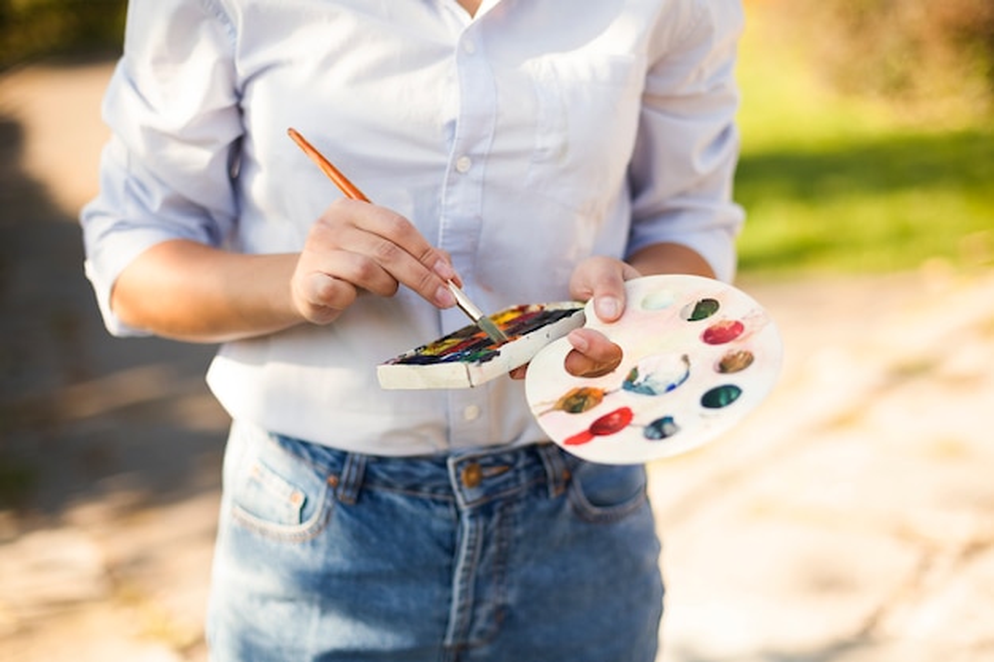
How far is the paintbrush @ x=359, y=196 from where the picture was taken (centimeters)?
About 131.1 centimeters
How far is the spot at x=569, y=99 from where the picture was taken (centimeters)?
About 138.6 centimeters
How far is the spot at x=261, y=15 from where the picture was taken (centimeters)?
About 134.9 centimeters
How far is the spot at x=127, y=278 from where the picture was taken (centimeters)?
About 142.4 centimeters
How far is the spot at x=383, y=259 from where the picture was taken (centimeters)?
About 128.0 centimeters
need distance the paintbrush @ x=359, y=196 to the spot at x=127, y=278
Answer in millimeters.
About 214 millimeters
